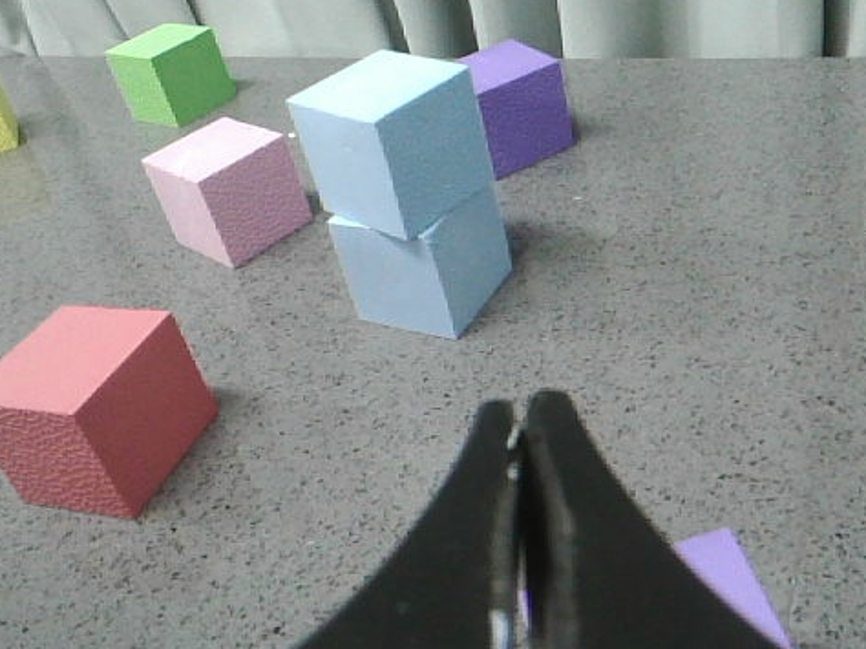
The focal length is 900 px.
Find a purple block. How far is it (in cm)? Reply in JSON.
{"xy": [735, 580], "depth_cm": 23.6}
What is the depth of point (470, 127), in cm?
41.3
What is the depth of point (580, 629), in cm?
6.7
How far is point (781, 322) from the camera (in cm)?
40.4
